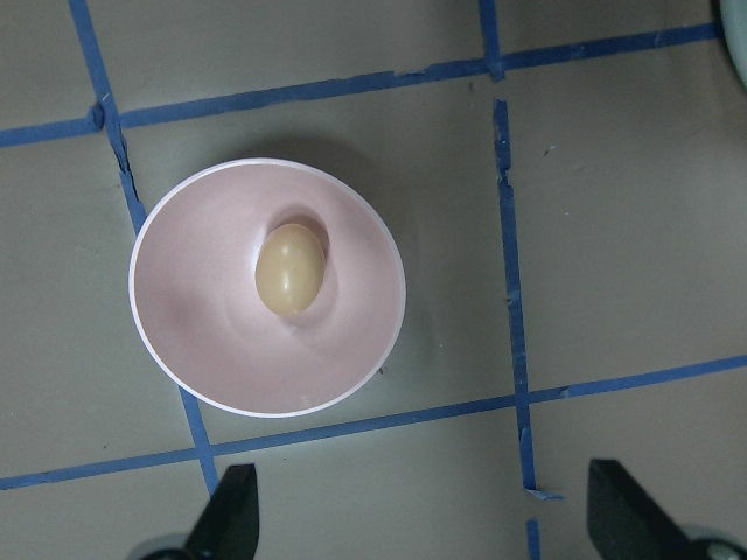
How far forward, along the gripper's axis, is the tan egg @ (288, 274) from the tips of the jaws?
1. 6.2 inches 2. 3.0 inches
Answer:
1
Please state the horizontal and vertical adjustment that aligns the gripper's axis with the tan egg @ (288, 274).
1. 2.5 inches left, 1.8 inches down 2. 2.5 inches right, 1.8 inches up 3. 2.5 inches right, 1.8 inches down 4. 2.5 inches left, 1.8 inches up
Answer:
4
